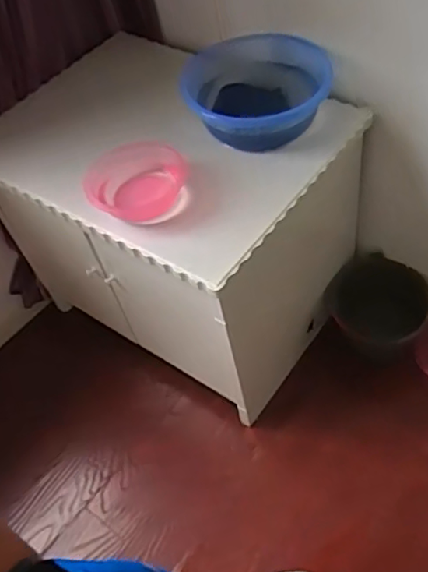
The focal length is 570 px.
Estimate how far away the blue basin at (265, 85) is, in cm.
129.1
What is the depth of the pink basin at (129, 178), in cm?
115.5
